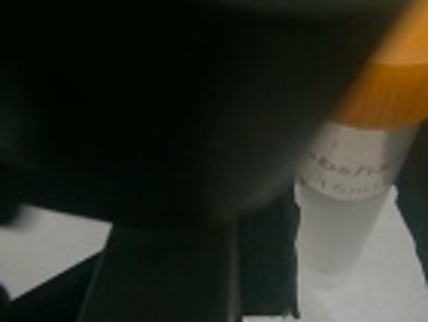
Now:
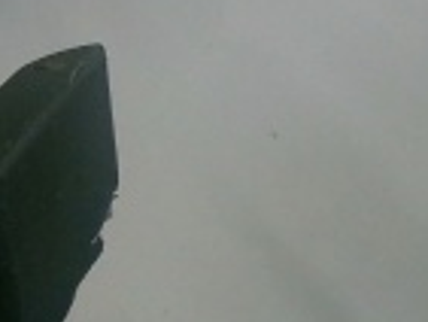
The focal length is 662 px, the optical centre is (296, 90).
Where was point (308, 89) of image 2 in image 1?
out of view
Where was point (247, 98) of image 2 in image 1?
out of view
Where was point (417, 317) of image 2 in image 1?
out of view
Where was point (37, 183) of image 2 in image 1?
on the gripper
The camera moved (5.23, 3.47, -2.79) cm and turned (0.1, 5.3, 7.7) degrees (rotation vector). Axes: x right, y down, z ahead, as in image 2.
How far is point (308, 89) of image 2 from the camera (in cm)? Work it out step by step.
In image 1: out of view, so can't triangulate
Depth: about 22.1 cm
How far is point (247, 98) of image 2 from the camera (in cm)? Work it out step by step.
In image 1: out of view, so can't triangulate
Depth: about 22.0 cm
